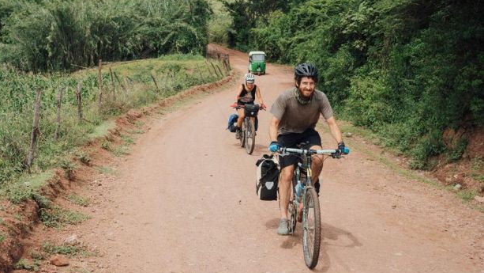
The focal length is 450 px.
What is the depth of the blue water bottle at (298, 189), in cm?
569.9
